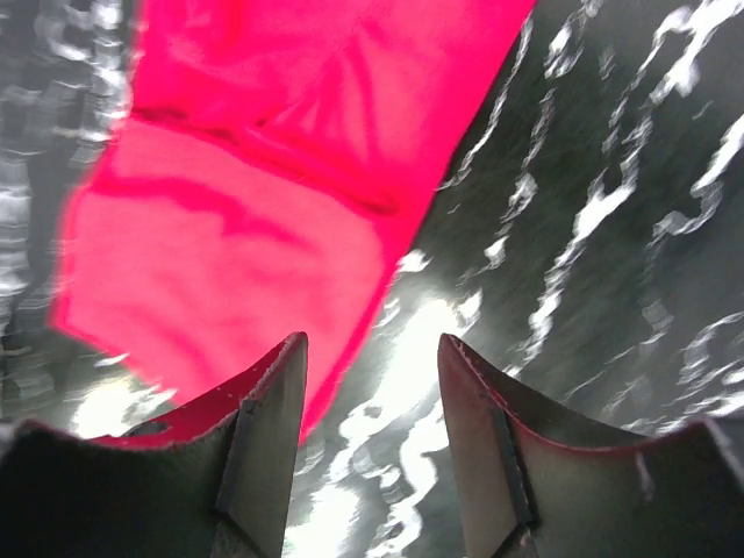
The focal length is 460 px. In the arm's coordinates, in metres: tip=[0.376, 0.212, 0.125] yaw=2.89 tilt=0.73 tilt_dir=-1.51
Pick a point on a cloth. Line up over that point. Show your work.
Cloth: pixel (249, 212)
Spot straight below the gripper: (427, 282)
Error right in the picture: about -0.097 m
Error up in the picture: about 0.040 m
Picture right, in the arm's axes = (cos(yaw), sin(yaw)) = (cos(2.89), sin(2.89)) = (-0.969, 0.249)
Picture up, in the arm's axes = (-sin(yaw), cos(yaw)) = (-0.249, -0.969)
Move = error right * picture right + error up * picture up = -0.097 * (-0.969, 0.249) + 0.040 * (-0.249, -0.969) = (0.084, -0.063) m
Goal = tip + move = (0.376, 0.212) + (0.084, -0.063) = (0.460, 0.149) m
Length of the move = sqrt(0.084^2 + (-0.063)^2) = 0.105 m
Lined up before the move (within 0.02 m)? 0.105 >= 0.02, so no
